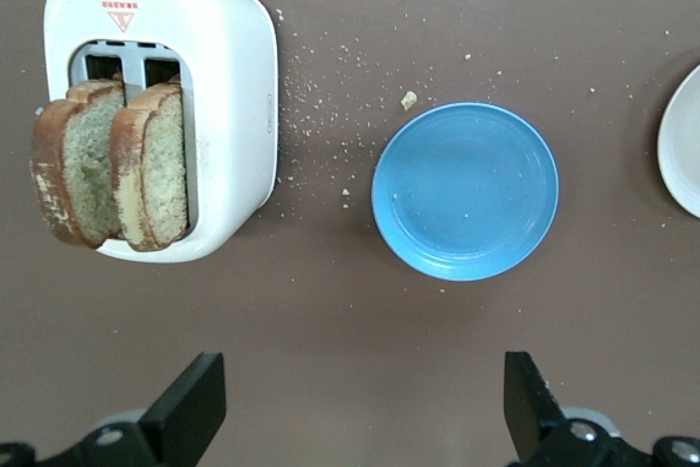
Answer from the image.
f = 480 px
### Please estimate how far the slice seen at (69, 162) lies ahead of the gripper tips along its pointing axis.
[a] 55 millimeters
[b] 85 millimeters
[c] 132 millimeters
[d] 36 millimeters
c

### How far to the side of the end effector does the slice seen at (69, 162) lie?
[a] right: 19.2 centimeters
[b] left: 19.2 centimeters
b

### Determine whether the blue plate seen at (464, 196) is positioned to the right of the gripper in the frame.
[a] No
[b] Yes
b

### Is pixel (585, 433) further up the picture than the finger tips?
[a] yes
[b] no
b

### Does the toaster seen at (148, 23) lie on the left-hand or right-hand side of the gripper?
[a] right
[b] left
b

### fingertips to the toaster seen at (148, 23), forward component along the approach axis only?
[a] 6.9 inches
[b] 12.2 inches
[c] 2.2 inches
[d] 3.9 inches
a

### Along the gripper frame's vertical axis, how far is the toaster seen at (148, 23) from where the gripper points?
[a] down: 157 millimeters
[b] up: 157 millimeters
b

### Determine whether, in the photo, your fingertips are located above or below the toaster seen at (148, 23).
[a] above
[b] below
b

